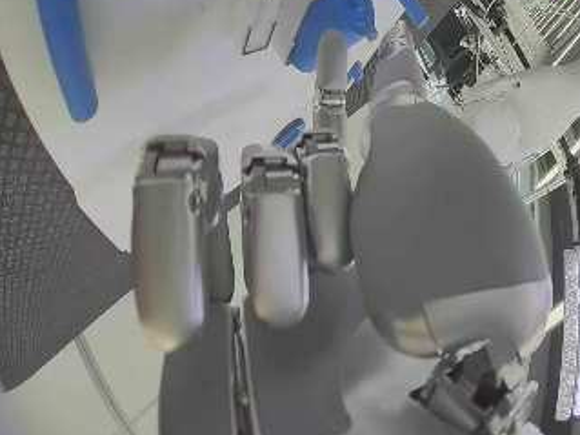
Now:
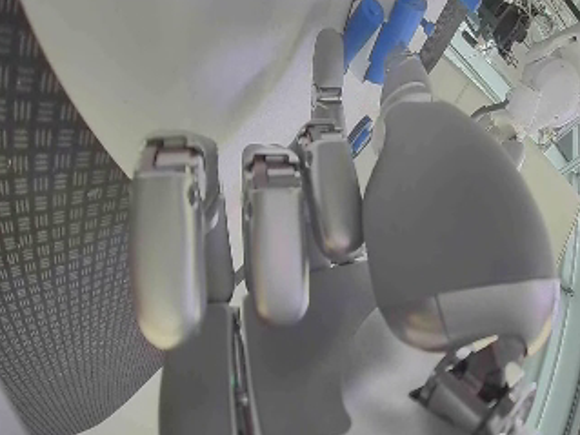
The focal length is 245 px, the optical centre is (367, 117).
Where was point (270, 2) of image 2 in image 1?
out of view
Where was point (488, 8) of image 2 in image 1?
[443, 47]
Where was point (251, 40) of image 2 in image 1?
out of view
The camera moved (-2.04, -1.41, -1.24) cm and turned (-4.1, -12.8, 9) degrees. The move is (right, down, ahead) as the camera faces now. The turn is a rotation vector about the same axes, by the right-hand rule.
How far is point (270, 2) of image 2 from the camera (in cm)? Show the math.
In image 1: out of view, so can't triangulate
Estimated depth ≈ 9.0 cm
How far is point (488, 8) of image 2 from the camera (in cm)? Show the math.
In image 1: (443, 47)
Lens distortion: too large to triangulate
Estimated depth ≈ 162.1 cm
